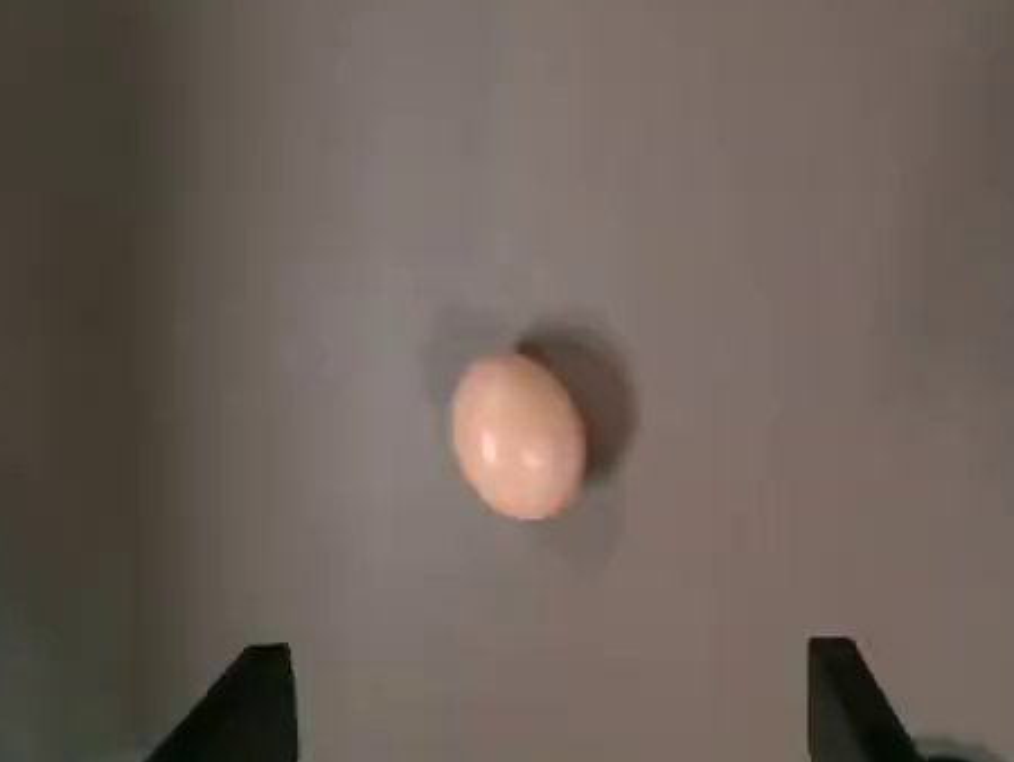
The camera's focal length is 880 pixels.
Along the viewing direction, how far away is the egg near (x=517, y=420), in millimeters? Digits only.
279
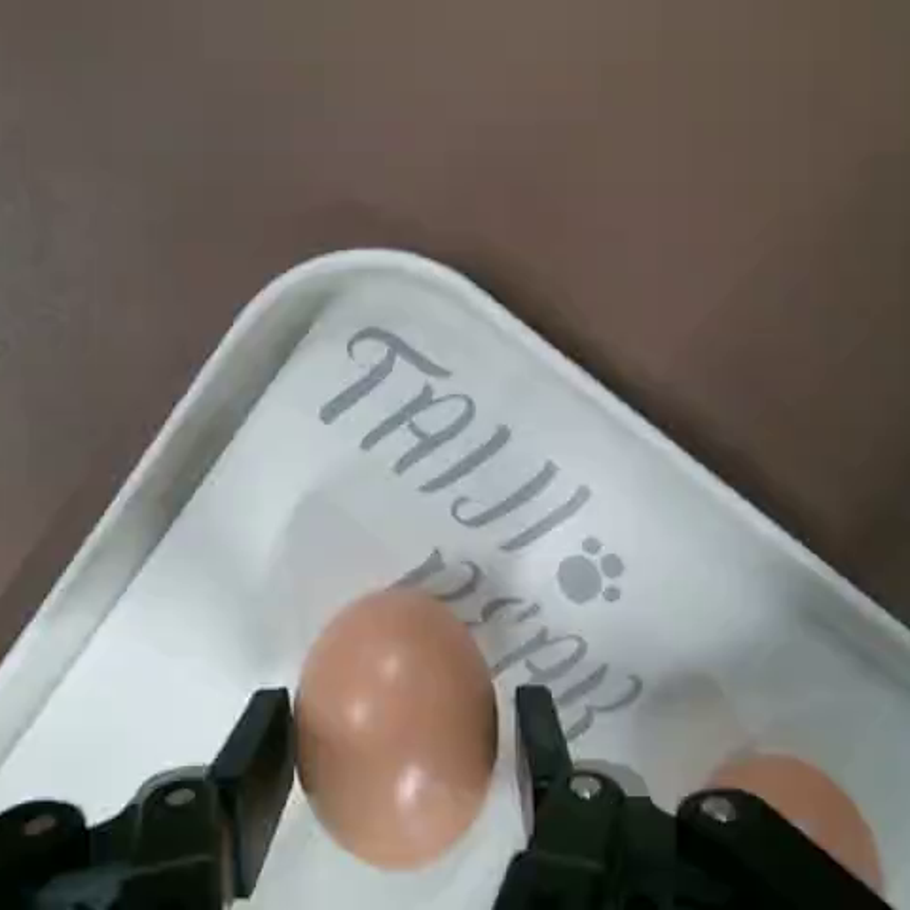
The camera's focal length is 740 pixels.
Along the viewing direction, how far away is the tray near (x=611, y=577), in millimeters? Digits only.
171
